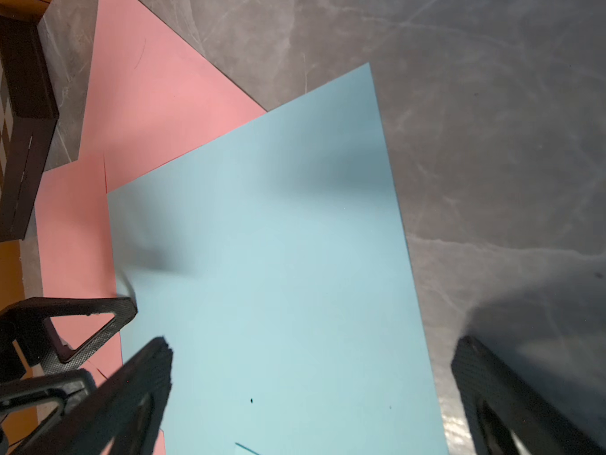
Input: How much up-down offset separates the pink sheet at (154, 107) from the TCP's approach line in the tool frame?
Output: 3.7 centimetres up
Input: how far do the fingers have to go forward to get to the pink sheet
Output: about 15.1 centimetres
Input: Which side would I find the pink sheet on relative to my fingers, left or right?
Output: left
